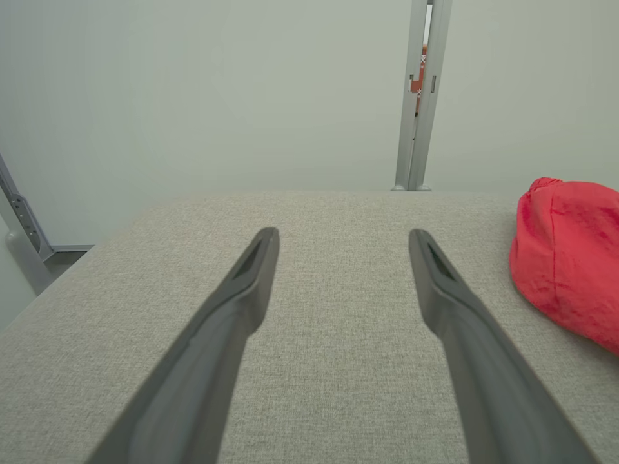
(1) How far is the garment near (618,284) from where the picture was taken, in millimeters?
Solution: approximately 202 millimeters
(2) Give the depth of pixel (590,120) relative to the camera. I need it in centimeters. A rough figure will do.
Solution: approximately 67 centimeters
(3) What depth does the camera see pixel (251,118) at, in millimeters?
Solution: approximately 713 millimeters
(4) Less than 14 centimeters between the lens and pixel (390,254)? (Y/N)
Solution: N
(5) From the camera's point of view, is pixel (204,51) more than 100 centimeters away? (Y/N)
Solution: N
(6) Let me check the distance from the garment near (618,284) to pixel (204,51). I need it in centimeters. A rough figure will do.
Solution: approximately 75 centimeters
